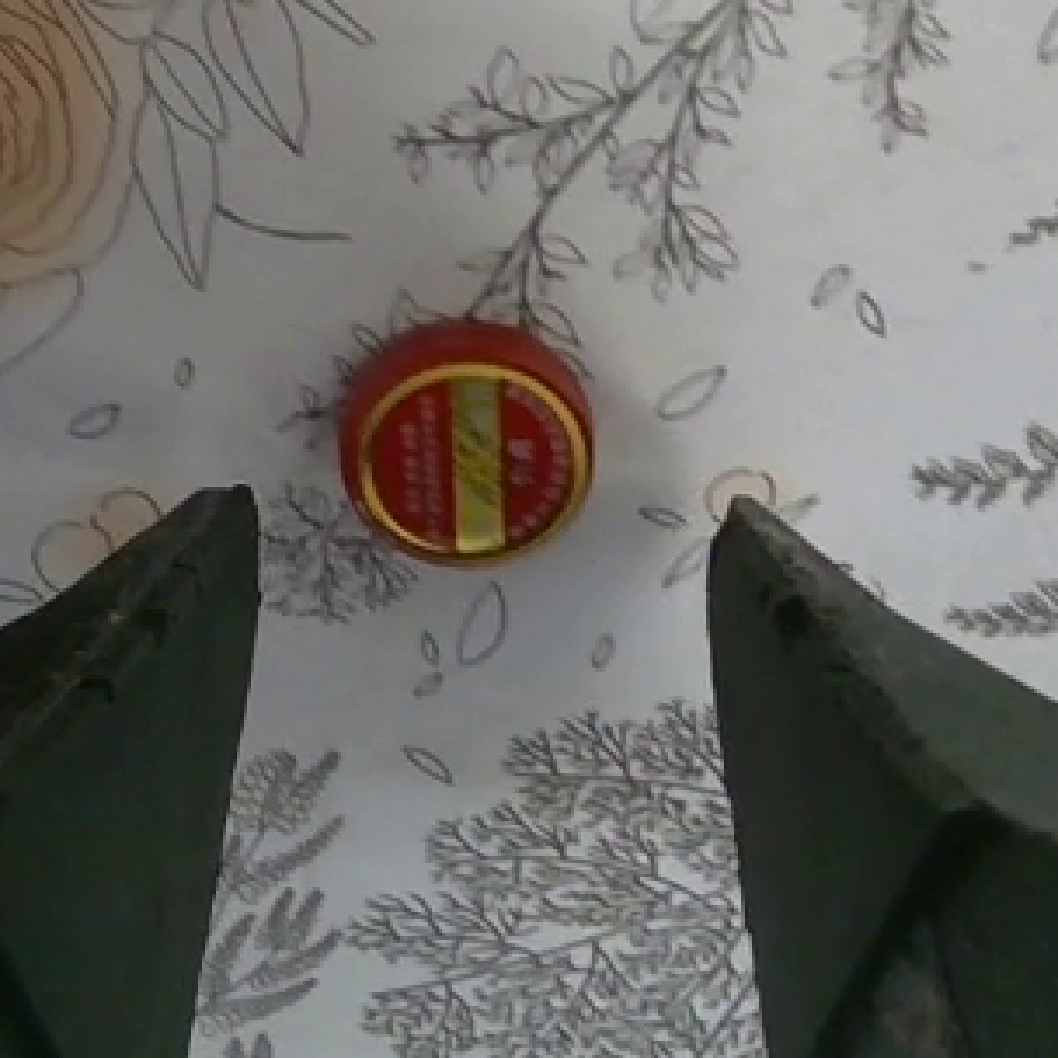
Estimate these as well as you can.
narrower than 0.012 m, the small red tin @ column 464, row 426? -> no
